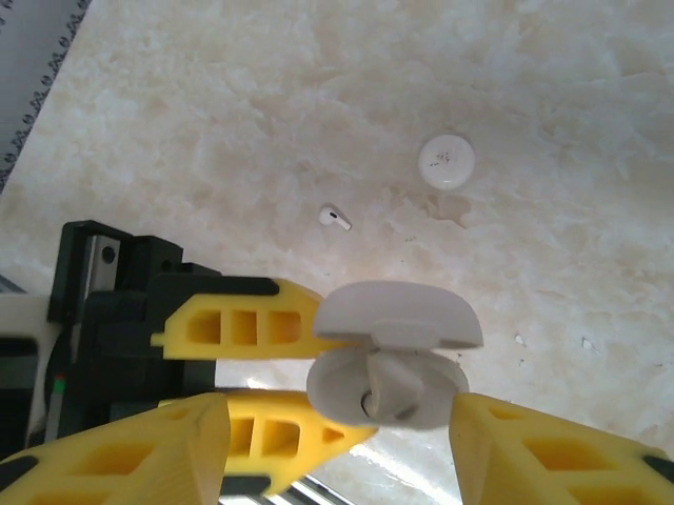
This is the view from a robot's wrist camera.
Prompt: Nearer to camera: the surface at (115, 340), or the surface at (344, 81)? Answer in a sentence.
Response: In this photo, of the surface at (115, 340) and the surface at (344, 81), the one closer to the camera is the surface at (115, 340).

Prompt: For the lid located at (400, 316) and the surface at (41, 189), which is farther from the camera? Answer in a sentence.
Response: Ranking the lid located at (400, 316) and the surface at (41, 189) by depth, the farther comes out as the surface at (41, 189).

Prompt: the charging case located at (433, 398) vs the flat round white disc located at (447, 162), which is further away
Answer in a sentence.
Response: Of the two, the charging case located at (433, 398) and the flat round white disc located at (447, 162), the farther is the flat round white disc.

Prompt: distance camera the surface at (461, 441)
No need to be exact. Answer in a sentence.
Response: In camera coordinates, the surface at (461, 441) has a depth of 9cm.

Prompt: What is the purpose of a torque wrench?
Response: A torque wrench is used to tighten a fastener to a specified torque.

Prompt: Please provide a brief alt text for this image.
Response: Robotic grippers handling an open earbud case

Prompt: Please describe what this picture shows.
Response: Yellow gripper fingers surround an open white case above a marbled beige surface, on which a small white earbud and a round white object are lying.

